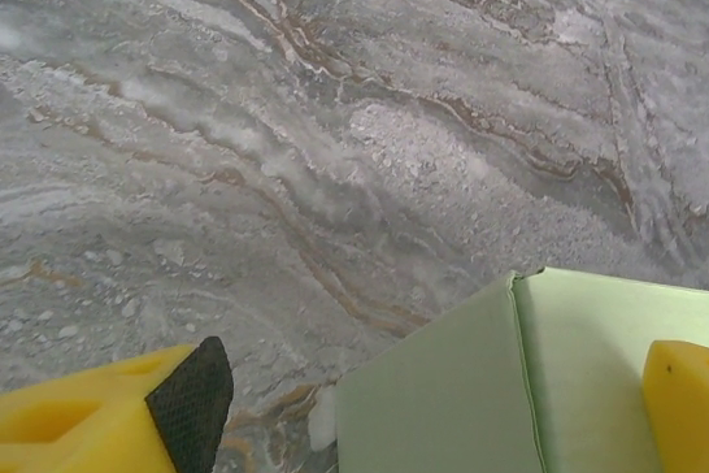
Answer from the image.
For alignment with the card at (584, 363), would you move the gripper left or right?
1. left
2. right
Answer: 2. right
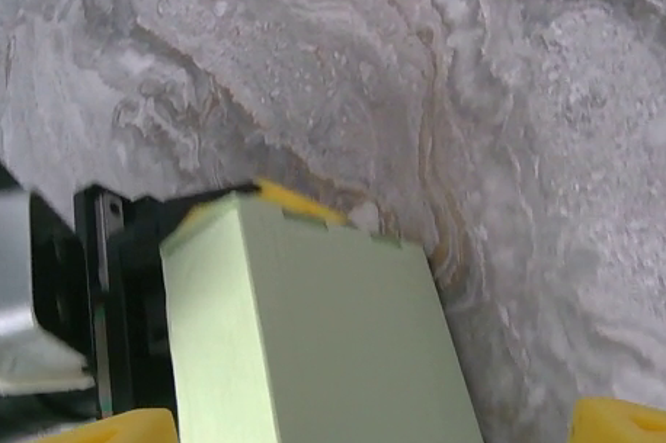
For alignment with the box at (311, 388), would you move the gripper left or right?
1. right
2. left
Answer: 2. left
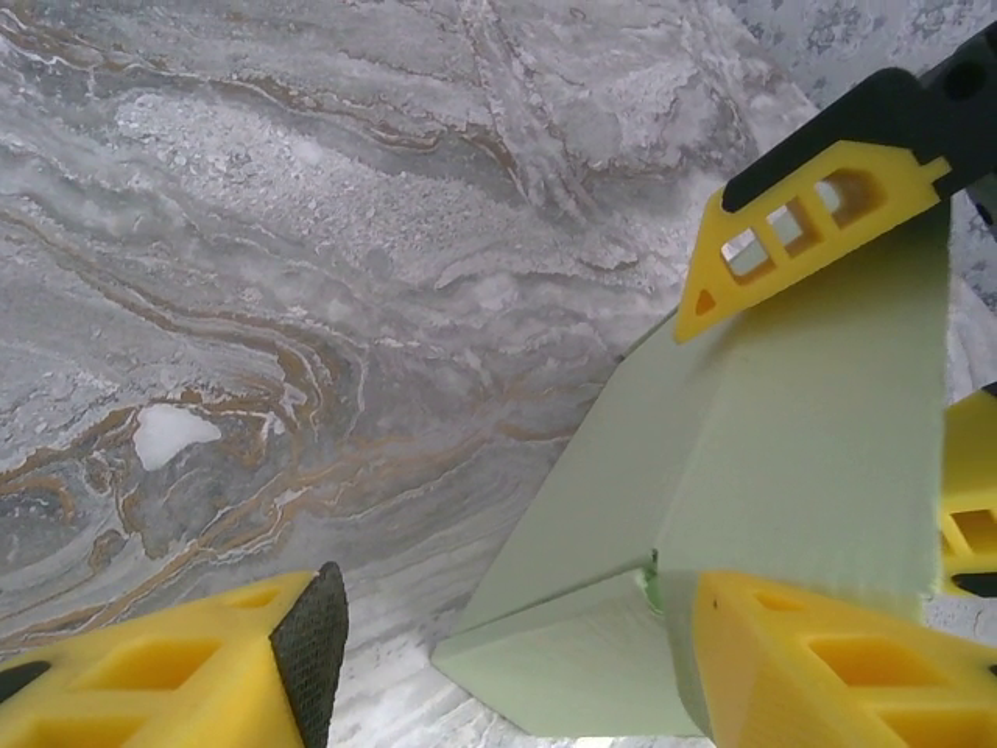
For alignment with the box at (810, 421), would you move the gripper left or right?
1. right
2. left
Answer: 1. right
